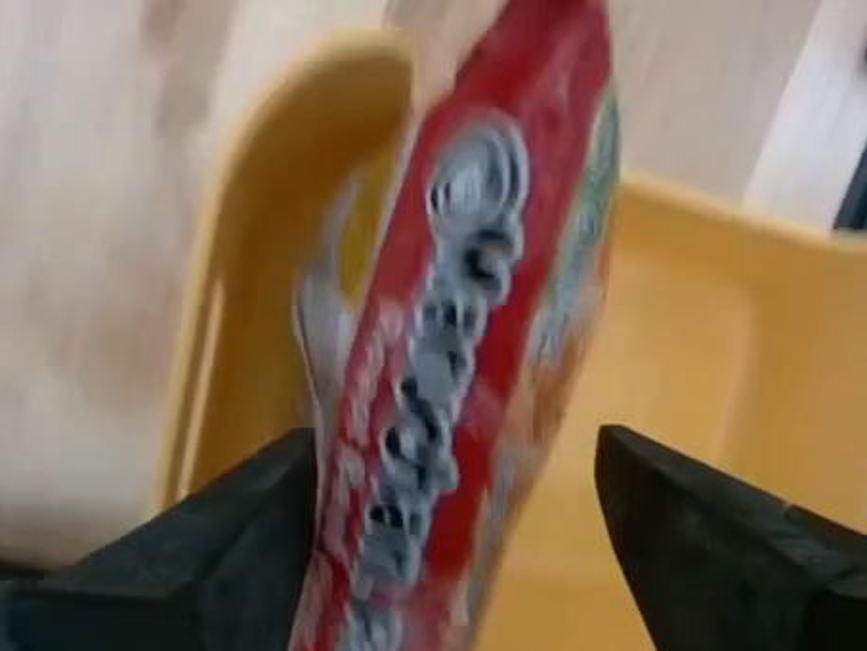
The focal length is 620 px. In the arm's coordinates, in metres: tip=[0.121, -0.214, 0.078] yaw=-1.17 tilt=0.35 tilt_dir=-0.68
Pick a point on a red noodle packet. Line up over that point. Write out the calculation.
Red noodle packet: at (451, 361)
Going straight down, the gripper lands at: (457, 457)
Gap right in the picture: about -0.012 m
Gap up in the picture: about 0.023 m
Picture right, in the arm's axes = (cos(yaw), sin(yaw)) = (cos(-1.17), sin(-1.17)) = (0.390, -0.921)
Picture up, in the arm's axes = (-sin(yaw), cos(yaw)) = (0.921, 0.390)
Move = gap right * picture right + gap up * picture up = -0.012 * (0.390, -0.921) + 0.023 * (0.921, 0.390) = (0.017, 0.020) m
Target = tip + move = (0.121, -0.214) + (0.017, 0.020) = (0.138, -0.194) m
Distance to move = sqrt(0.017^2 + 0.020^2) = 0.026 m
Lined up before the move (within 0.02 m)? 0.026 >= 0.02, so no
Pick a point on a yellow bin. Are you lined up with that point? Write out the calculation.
Yellow bin: at (778, 325)
Going straight down, the gripper lands at: (457, 457)
Gap right in the picture: about 0.140 m
Gap up in the picture: about 0.008 m
Picture right, in the arm's axes = (cos(yaw), sin(yaw)) = (cos(-1.17), sin(-1.17)) = (0.390, -0.921)
Picture up, in the arm's axes = (-sin(yaw), cos(yaw)) = (0.921, 0.390)
Move = gap right * picture right + gap up * picture up = 0.140 * (0.390, -0.921) + 0.008 * (0.921, 0.390) = (0.062, -0.126) m
Target = tip + move = (0.121, -0.214) + (0.062, -0.126) = (0.183, -0.340) m
Distance to move = sqrt(0.062^2 + (-0.126)^2) = 0.140 m
Lined up (within 0.02 m)? 0.140 >= 0.02, so no
